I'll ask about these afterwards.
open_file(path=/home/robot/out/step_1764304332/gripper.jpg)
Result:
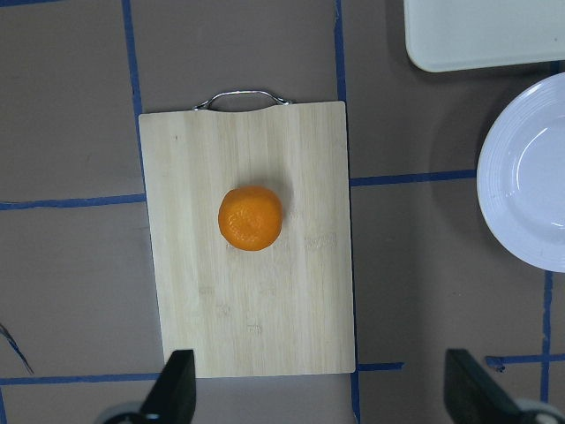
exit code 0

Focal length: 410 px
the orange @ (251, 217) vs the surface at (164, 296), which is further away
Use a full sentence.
Of the orange @ (251, 217) and the surface at (164, 296), the one sitting further away is the surface at (164, 296).

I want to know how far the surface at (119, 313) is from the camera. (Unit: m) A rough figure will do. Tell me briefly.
The depth at the surface at (119, 313) is 0.52m.

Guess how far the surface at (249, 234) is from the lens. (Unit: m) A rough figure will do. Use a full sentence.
The camera sees the surface at (249, 234) at a depth of 0.43m.

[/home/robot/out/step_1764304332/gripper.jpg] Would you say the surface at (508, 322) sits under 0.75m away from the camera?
yes

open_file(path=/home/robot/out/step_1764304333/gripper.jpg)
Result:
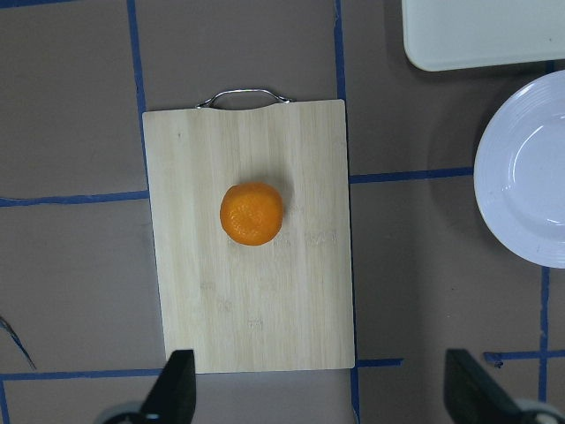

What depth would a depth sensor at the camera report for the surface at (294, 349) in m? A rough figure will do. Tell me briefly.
The surface at (294, 349) lies at roughly 0.52m from the camera.

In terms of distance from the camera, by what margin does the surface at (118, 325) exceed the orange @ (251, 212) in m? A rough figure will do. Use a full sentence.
The surface at (118, 325) sits deeper in the scene than the orange @ (251, 212), by 0.10m.

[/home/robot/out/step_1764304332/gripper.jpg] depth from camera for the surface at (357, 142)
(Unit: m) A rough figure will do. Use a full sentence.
Along the camera's viewing axis, the surface at (357, 142) is 0.48m out.

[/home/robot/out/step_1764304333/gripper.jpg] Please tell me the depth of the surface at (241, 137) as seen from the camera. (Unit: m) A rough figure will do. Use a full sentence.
The camera sees the surface at (241, 137) at a depth of 0.48m.

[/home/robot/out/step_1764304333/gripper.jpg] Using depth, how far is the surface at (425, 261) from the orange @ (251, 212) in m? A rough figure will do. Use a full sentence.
Measured point to point, the surface at (425, 261) and the orange @ (251, 212) are 0.23m apart.

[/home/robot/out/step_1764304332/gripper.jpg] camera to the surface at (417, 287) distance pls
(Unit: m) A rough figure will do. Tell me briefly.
From the lens, the surface at (417, 287) is about 0.50m away.

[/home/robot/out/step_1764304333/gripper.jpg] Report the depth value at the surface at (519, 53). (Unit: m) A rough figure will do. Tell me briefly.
From the lens, the surface at (519, 53) is about 0.47m away.

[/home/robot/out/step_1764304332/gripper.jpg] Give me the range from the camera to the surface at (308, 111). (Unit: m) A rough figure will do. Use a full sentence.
In camera coordinates, the surface at (308, 111) has a depth of 0.47m.

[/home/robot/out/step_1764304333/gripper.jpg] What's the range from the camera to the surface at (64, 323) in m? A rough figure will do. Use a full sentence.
Along the camera's viewing axis, the surface at (64, 323) is 0.54m out.

